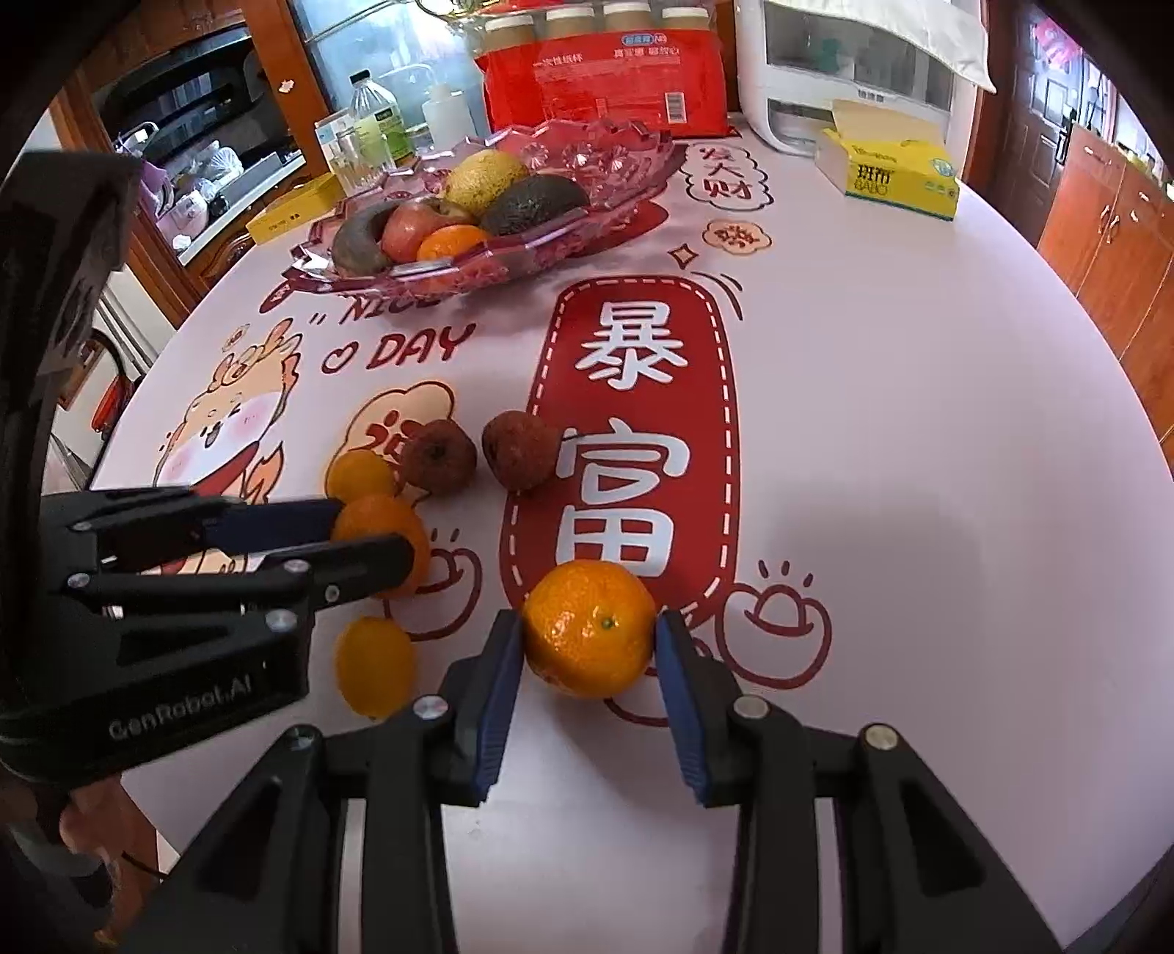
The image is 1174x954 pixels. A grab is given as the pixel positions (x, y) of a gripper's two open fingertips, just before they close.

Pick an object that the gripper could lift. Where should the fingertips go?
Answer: [[517, 530], [529, 408]]

